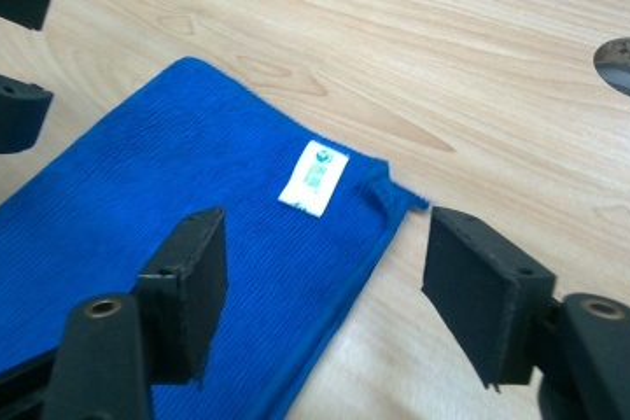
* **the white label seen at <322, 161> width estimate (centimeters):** 2.0
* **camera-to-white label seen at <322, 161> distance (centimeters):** 17.5
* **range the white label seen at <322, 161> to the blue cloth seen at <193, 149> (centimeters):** 6.4
